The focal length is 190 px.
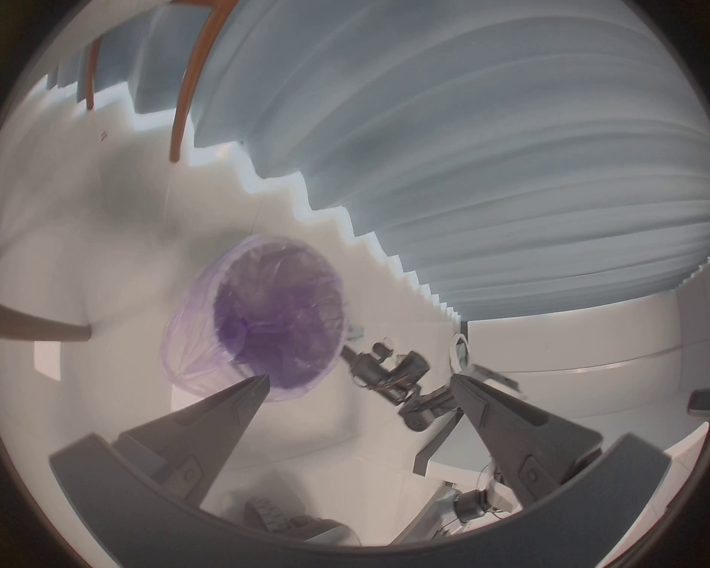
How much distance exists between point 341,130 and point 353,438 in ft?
3.217

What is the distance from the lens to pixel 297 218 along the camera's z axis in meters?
0.586

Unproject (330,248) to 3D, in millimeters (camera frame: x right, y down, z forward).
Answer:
(-89, -129, 691)

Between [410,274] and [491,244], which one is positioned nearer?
[491,244]

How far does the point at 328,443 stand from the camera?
0.543 meters

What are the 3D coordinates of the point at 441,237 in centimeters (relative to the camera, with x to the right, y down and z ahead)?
(34.2, -18.5, 71.9)

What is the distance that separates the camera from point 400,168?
438 millimetres

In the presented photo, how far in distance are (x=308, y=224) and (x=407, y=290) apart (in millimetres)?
717

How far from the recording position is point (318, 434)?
531mm

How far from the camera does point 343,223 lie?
0.763 meters

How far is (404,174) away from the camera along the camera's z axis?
468 millimetres

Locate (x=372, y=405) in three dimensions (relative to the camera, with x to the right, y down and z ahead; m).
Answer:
(0.072, 0.511, 0.733)

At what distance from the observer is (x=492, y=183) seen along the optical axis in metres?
0.433

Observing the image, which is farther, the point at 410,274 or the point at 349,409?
the point at 410,274

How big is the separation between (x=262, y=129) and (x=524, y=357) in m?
2.431

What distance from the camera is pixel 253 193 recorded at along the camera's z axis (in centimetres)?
47.7

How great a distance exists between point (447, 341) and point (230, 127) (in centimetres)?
188.4

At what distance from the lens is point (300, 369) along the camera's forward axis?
31.9 centimetres

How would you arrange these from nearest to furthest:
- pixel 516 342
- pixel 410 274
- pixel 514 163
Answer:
pixel 514 163 < pixel 410 274 < pixel 516 342

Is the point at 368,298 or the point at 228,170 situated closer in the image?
the point at 228,170

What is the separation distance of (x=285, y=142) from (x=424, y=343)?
49.43 inches

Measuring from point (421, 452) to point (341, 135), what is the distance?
1665 millimetres

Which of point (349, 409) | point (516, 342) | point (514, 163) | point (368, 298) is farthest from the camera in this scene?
point (516, 342)
